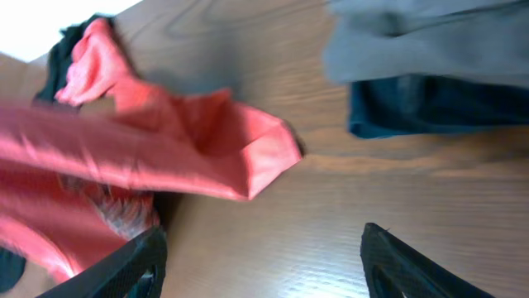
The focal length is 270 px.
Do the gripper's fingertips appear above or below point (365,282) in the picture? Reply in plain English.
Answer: In the picture, the gripper's fingertips are above point (365,282).
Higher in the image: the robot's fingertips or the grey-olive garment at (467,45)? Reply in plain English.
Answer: In the image, the grey-olive garment at (467,45) appears higher than the robot's fingertips.
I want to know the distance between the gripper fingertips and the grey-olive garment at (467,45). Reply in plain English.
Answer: Around 14.0 cm, I'd say.
